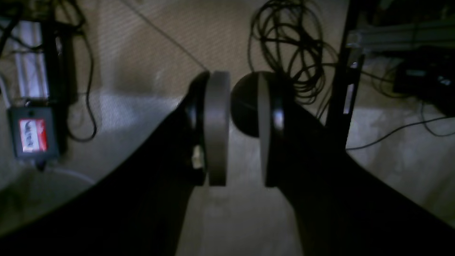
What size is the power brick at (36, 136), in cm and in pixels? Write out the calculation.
True size ≈ 13.1 cm
Edges: (35, 106), (38, 160)
Size in the image = √((38 - 35)² + (160 - 106)²) = 54 px
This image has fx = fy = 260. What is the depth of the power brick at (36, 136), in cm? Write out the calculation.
Distance from the camera = focal length · true size / size in the image = 260 · 13.1 / 54 = 63.1 cm
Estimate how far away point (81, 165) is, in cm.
73.9
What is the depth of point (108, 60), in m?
0.70
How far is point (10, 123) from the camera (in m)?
0.59
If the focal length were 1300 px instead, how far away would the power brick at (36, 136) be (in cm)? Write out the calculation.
Distance from the camera = focal length · true size / size in the image = 1300 · 13.1 / 54 = 315.4 cm
